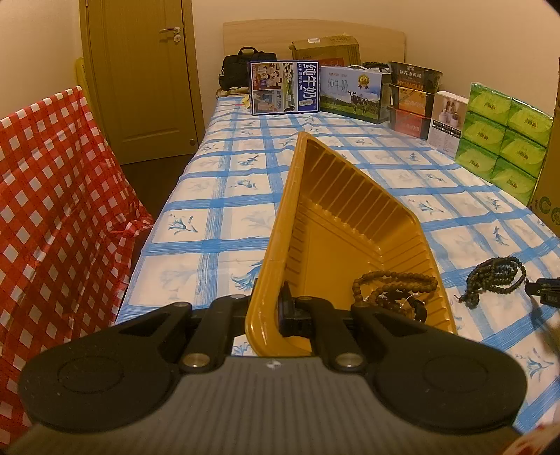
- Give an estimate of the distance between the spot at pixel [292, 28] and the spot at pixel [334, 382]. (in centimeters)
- I'd say 187.3 cm.
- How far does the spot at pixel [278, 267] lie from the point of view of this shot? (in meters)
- Maybe 0.130 m.
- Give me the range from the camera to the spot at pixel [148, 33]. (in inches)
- Maybe 52.5 in.
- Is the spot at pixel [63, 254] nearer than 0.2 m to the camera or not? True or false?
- False.
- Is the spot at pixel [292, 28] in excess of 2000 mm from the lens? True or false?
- False.
